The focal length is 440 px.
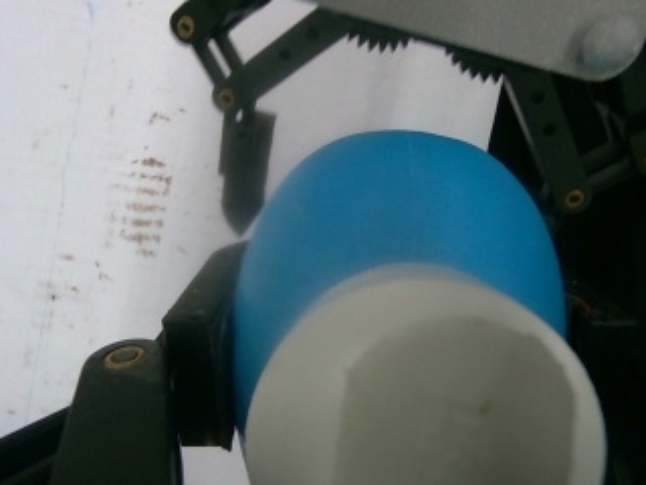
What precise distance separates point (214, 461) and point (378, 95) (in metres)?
0.300

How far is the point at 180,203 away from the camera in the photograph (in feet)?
1.069

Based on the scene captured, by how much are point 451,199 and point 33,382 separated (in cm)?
37.5

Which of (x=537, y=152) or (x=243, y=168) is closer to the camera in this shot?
(x=537, y=152)

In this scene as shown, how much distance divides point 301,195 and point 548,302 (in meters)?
0.044

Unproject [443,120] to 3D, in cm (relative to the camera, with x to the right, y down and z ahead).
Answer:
(8.8, -9.0, 32.0)

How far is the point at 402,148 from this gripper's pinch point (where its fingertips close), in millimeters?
47

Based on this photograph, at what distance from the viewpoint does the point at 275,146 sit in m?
0.322

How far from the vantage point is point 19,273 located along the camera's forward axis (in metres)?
0.331

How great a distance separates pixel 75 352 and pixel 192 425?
30.7cm

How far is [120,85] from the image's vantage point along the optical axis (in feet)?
1.060

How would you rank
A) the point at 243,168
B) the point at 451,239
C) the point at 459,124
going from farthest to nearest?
1. the point at 459,124
2. the point at 243,168
3. the point at 451,239

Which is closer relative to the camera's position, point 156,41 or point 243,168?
point 243,168

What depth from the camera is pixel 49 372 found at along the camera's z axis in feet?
1.093

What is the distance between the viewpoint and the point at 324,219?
0.231 feet

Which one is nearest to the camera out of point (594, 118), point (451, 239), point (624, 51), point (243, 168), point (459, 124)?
point (451, 239)

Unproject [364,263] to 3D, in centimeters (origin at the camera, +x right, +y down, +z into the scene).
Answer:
(0.6, 0.3, 6.5)

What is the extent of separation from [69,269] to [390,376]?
339 mm

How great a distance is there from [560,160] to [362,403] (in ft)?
0.356

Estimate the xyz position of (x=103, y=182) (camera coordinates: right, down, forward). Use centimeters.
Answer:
(-16.1, -4.4, 32.6)

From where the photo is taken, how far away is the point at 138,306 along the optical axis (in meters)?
0.329

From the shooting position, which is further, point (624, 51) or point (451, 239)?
point (624, 51)

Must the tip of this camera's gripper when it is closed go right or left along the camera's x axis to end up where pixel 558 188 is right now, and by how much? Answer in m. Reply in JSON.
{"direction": "right", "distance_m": 0.060}

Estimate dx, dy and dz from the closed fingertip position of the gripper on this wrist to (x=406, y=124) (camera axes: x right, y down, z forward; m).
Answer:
(0.049, -0.094, 0.207)

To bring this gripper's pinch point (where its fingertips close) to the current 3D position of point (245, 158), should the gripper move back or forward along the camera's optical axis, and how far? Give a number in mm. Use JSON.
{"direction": "forward", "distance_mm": 42}

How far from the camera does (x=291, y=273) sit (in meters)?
0.070

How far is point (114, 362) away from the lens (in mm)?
71
